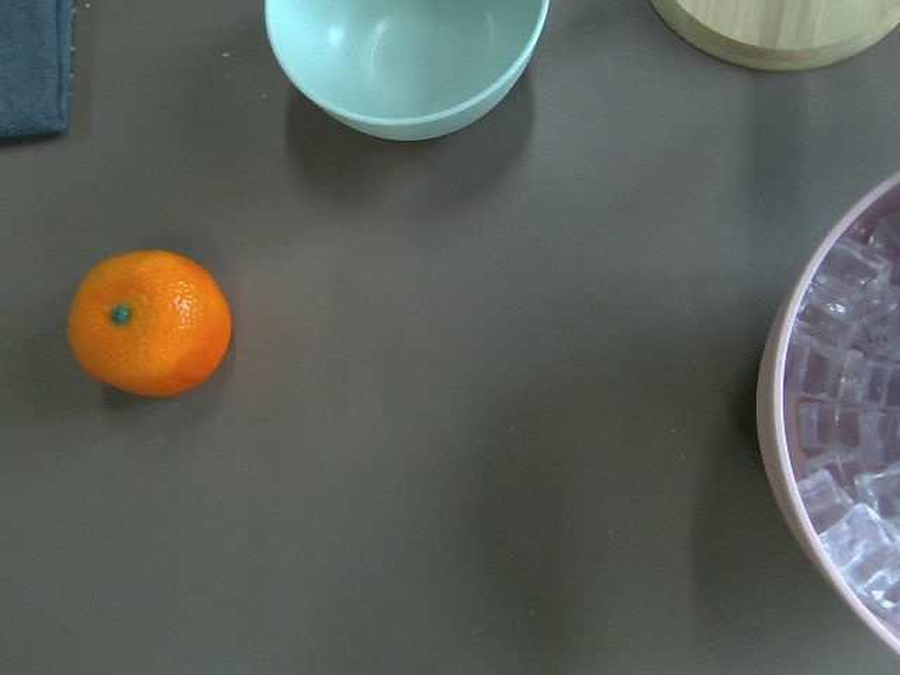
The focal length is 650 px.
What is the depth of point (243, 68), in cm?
37.0
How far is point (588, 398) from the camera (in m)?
0.322
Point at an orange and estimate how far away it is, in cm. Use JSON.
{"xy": [148, 315], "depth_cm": 29.4}
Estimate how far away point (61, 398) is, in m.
0.350
